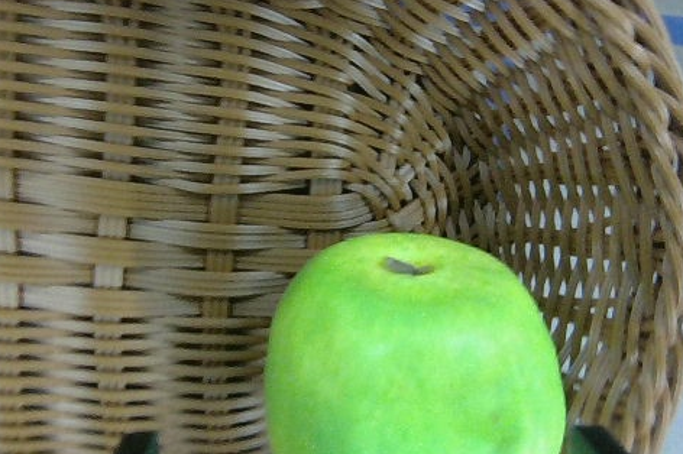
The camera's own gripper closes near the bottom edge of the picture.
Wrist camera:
The depth at the green apple is sixteen centimetres.
To line up with the green apple, the gripper must shift right.
